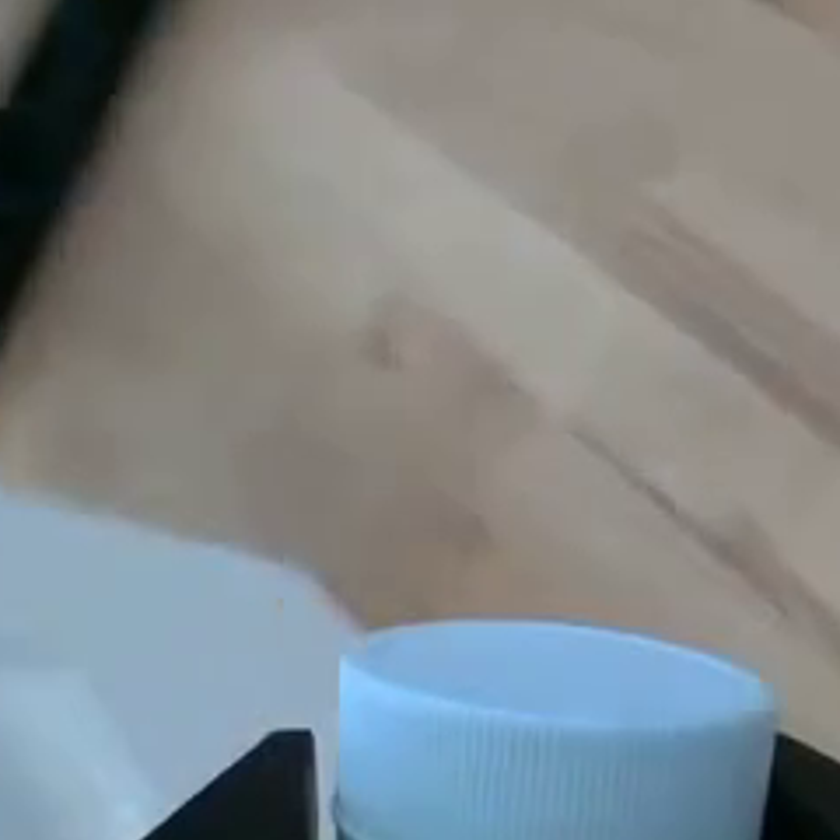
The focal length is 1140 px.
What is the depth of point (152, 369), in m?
0.493
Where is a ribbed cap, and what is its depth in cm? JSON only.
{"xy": [554, 747], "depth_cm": 7.6}
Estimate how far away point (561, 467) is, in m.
0.364
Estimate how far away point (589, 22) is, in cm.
36.7
